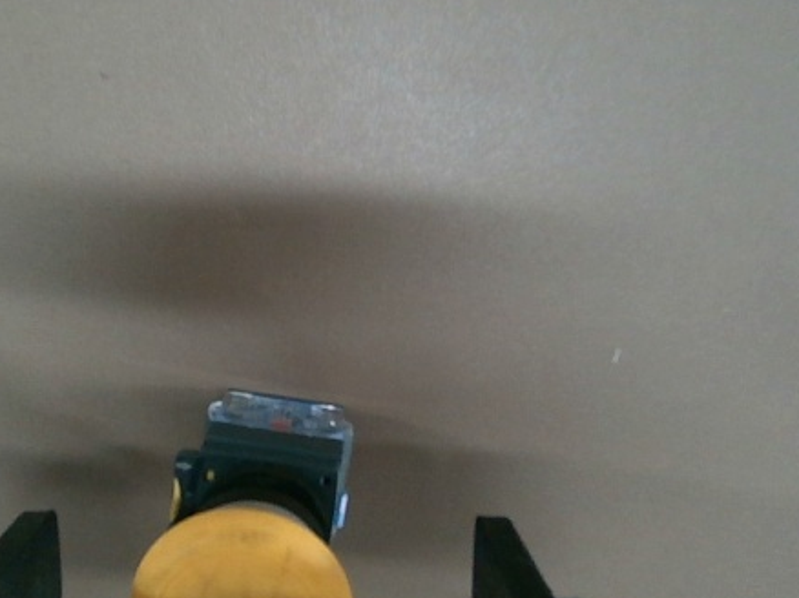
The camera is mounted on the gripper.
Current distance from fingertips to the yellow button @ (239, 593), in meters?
~0.047 m.

